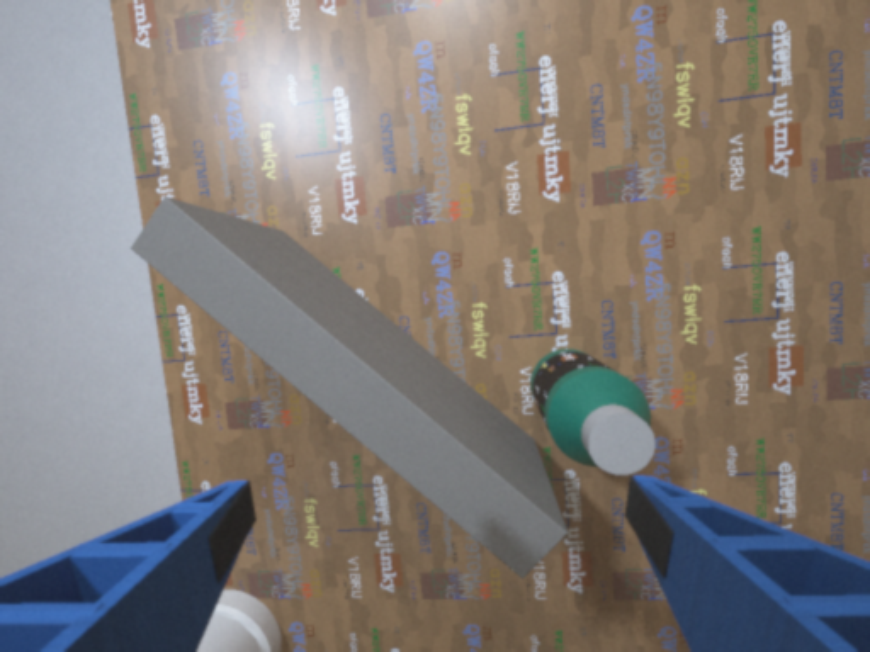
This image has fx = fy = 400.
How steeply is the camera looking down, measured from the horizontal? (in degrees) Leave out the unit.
82
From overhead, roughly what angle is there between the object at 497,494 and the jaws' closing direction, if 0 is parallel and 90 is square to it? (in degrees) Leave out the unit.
40
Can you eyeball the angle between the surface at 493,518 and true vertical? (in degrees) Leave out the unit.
90
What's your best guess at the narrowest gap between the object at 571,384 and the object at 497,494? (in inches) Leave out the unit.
0.8
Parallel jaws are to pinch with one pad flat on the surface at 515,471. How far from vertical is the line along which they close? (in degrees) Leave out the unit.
90
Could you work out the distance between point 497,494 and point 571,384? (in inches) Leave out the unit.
2.9
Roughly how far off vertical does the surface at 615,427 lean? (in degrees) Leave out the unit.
90
